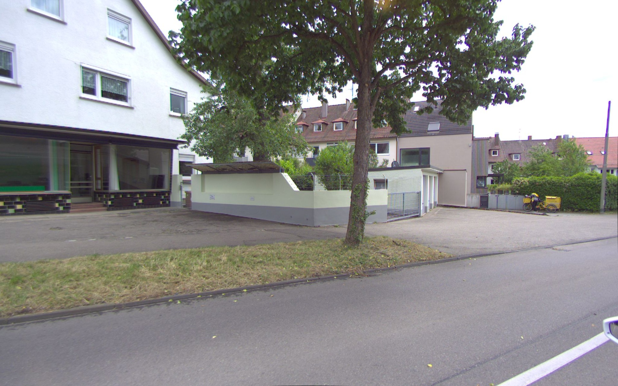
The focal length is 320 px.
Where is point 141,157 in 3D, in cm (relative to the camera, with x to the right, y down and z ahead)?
(-950, -205, 1775)

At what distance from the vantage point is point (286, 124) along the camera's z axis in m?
13.2

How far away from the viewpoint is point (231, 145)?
11010mm

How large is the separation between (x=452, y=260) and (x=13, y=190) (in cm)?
1388

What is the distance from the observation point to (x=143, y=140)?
1364 cm

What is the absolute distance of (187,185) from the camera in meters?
17.7

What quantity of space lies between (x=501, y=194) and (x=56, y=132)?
30.8 metres

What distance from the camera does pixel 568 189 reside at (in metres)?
25.7

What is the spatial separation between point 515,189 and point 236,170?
25.3 metres

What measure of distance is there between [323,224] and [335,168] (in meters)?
2.74

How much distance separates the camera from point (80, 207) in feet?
40.6

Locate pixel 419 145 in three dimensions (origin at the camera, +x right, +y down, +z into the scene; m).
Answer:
(11.56, -5.13, 33.88)

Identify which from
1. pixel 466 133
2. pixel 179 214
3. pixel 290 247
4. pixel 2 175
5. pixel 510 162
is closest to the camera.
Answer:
pixel 290 247

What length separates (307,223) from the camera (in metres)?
11.2

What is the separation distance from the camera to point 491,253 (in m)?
8.05

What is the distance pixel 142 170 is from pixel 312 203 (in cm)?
1173

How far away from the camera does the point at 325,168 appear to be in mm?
12051

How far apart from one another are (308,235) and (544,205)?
24.8 meters

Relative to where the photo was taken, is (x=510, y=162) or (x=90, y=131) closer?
(x=90, y=131)

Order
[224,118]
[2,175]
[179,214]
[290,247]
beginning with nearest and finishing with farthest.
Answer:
1. [290,247]
2. [179,214]
3. [224,118]
4. [2,175]

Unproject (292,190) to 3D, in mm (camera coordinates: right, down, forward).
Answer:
(-682, -155, 11515)

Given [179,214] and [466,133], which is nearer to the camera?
[179,214]

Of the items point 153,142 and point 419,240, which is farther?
point 153,142
